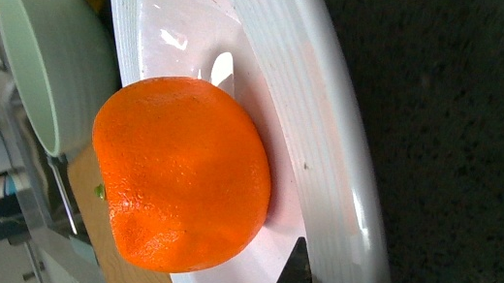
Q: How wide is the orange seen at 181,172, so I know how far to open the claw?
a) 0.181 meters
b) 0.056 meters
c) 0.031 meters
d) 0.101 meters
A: b) 0.056 meters
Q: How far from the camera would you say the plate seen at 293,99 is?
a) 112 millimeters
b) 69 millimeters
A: b) 69 millimeters
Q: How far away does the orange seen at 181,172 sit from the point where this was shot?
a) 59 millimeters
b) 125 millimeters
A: b) 125 millimeters
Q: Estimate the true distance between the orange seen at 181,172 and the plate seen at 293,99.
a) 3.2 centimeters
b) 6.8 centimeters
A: b) 6.8 centimeters
